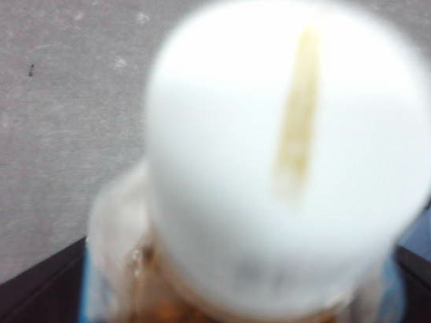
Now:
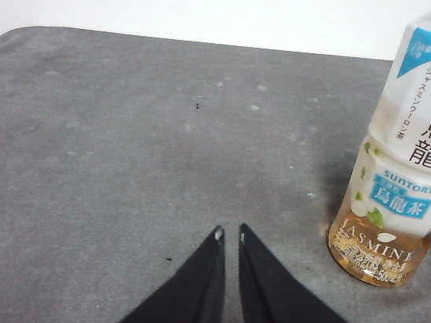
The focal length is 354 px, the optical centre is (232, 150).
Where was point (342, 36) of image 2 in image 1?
out of view
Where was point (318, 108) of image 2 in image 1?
hidden
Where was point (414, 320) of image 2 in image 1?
out of view
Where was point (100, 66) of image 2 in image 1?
out of view
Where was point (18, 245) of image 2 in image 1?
out of view
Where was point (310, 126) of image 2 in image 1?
hidden
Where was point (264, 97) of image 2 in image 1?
[141, 38]
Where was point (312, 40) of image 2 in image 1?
out of view
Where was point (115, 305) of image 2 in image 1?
out of view
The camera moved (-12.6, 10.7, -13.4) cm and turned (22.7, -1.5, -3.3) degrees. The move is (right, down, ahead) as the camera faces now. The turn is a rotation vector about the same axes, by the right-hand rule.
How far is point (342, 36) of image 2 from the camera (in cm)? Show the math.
Same point in image 1: out of view, so can't triangulate
Depth ≈ 69.9 cm
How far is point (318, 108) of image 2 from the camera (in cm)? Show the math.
Same point in image 1: hidden, so can't triangulate
Depth ≈ 50.2 cm
